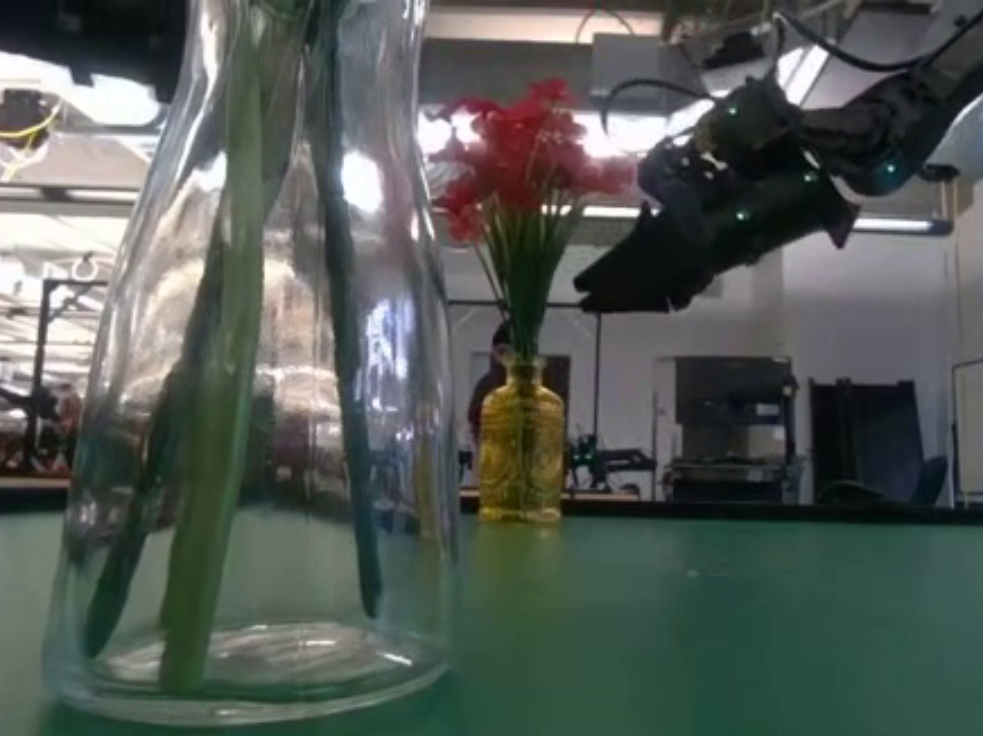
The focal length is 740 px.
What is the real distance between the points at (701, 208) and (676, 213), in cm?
1.7
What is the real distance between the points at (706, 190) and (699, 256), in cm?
9.2
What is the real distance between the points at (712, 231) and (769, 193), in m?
0.10
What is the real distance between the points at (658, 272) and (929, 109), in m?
0.22
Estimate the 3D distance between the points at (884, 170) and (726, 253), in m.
0.13
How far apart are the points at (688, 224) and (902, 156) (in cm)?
17.8
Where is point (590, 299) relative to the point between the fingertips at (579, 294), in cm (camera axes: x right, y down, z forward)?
0.9, -0.1, 3.4
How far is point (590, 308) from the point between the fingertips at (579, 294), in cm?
3.5
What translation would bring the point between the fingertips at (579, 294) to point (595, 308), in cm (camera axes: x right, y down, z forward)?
1.3, 0.6, 3.3
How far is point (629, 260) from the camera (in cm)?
54.0
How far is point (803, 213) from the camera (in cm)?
56.0
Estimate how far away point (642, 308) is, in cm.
62.9
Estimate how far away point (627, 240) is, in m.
0.54
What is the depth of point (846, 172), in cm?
54.8
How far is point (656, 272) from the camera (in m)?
0.53
